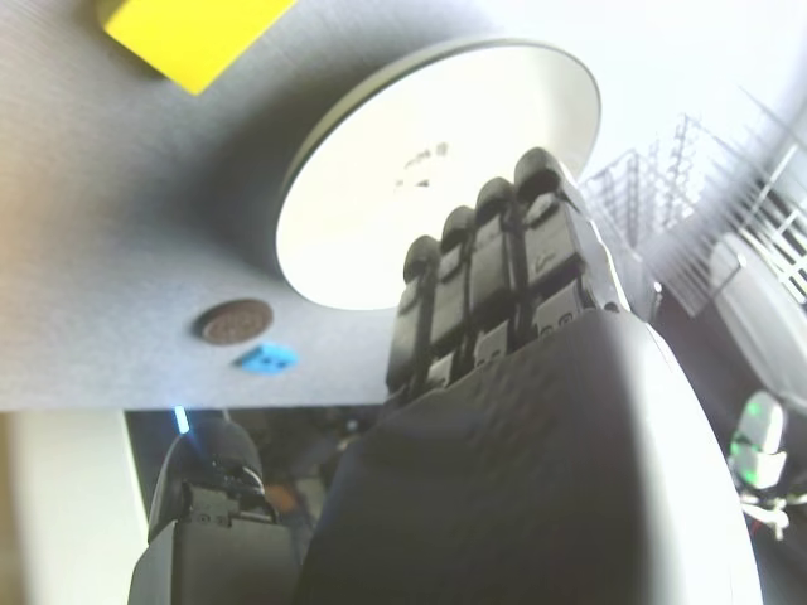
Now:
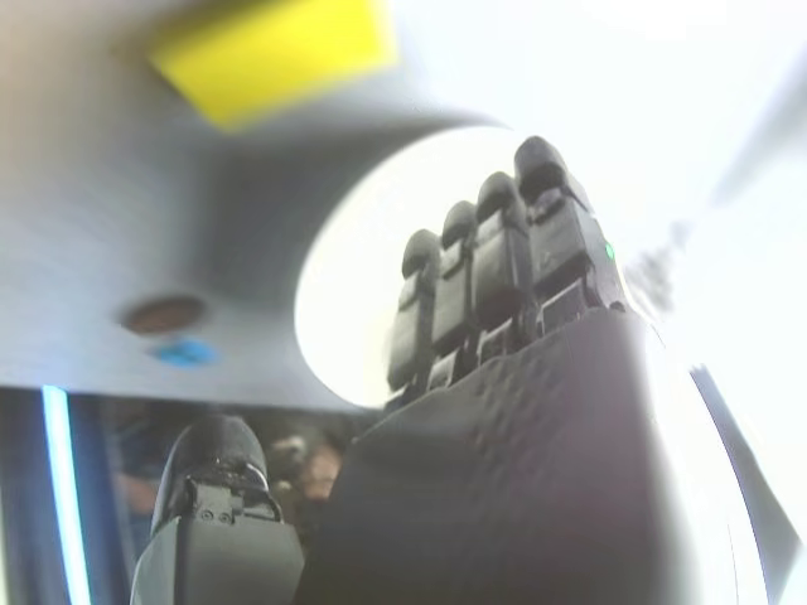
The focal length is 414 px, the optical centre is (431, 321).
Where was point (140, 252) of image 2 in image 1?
[191, 262]
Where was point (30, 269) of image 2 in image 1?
[101, 296]
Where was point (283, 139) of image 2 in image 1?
[281, 106]
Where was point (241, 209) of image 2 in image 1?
[268, 197]
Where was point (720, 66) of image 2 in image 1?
out of view
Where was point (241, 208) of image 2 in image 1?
[267, 195]
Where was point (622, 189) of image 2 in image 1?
[695, 82]
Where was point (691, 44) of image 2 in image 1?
out of view
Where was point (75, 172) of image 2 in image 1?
[101, 189]
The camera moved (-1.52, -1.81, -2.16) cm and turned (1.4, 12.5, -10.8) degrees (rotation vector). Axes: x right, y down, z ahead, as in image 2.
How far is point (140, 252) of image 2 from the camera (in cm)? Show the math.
In image 1: (191, 262)
Lens distortion: small
Corrected for the turn = (191, 262) rotated by (-1.4, -12.5, 10.8) degrees = (71, 203)
Parallax in x = 71 − 140 = -69 px
Pixels from centre = 71 − 431 = -360 px
Depth = (focal length × move right − pixels from centre × move ahead) ÷ parallax = (414 × (-1.52) − (-360) × (-2.16)) ÷ (-69) = (-629.28 − 777.6) ÷ (-69) = -1406.88 ÷ (-69) = 20.4 cm
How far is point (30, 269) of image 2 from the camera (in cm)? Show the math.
In image 1: (101, 296)
Lens distortion: small
Corrected for the turn = (101, 296) rotated by (-1.4, -12.5, 10.8) degrees = (-66, 216)
Parallax in x = -66 − 30 = -96 px
Pixels from centre = -66 − 431 = -497 px
Depth = (focal length × move right − pixels from centre × move ahead) ÷ parallax = (414 × (-1.52) − (-497) × (-2.16)) ÷ (-96) = (-629.28 − 1073.52) ÷ (-96) = -1702.8 ÷ (-96) = 17.7 cm
